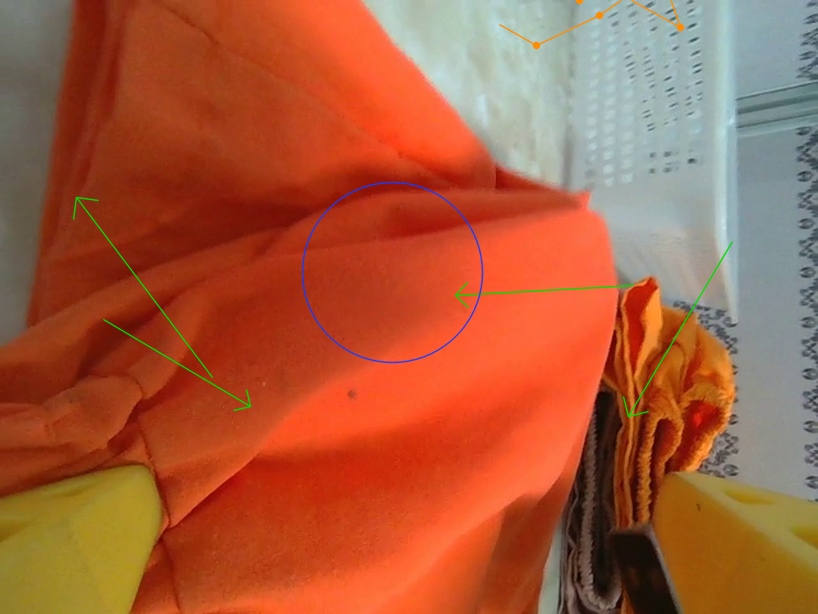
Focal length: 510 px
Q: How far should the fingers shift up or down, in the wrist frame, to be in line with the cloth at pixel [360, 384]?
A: Up by 4 mm
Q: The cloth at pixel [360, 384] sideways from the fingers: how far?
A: Left by 11 mm
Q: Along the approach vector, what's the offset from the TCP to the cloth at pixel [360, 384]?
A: 30 mm
